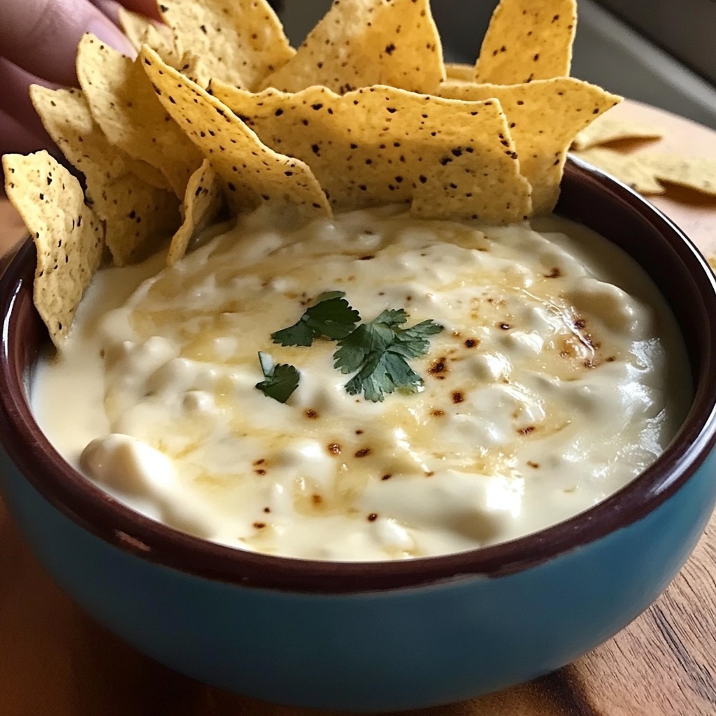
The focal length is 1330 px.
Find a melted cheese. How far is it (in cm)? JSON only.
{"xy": [345, 458], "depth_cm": 24.3}
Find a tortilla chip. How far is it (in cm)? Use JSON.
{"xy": [394, 149], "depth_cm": 29.3}
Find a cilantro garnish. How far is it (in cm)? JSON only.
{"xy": [383, 354], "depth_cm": 25.9}
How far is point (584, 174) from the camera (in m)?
0.30
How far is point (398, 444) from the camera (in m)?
0.24
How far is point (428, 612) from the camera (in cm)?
20.7
